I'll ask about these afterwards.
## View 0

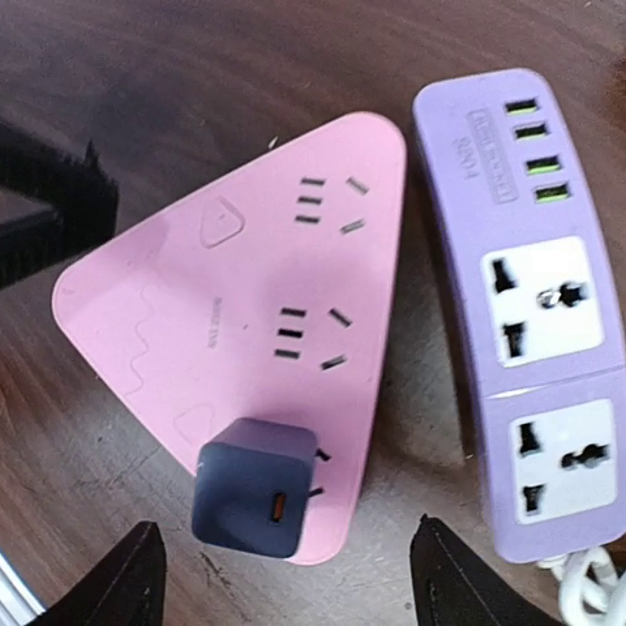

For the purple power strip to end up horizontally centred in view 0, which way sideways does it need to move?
Left
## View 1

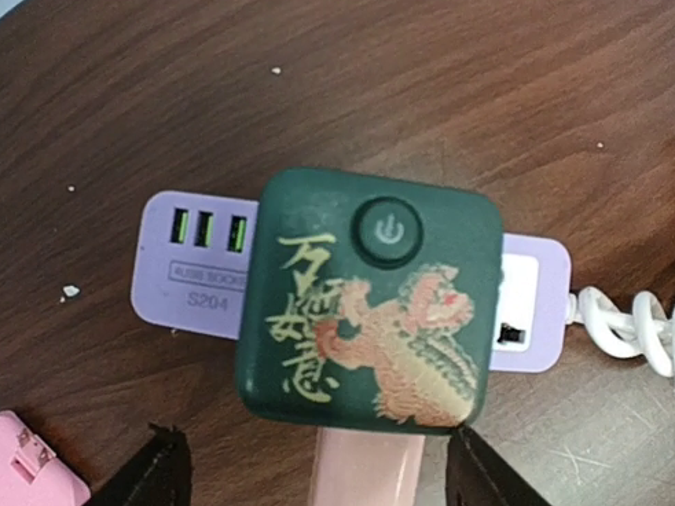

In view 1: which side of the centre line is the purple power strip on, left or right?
Left
